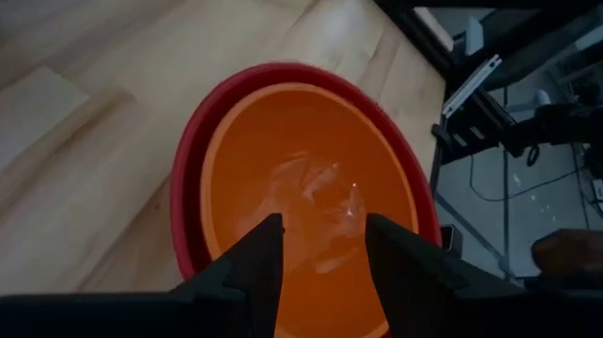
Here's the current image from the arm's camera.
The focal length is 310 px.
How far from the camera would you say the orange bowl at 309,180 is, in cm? About 32.2 centimetres from the camera.
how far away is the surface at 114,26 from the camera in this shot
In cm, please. Approximately 30.7 centimetres.
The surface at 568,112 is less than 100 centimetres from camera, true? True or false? True.
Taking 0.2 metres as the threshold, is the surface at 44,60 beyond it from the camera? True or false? True.
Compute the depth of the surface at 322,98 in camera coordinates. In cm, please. 28.9 centimetres, roughly.
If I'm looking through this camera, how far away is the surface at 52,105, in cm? It's about 25.5 centimetres away.
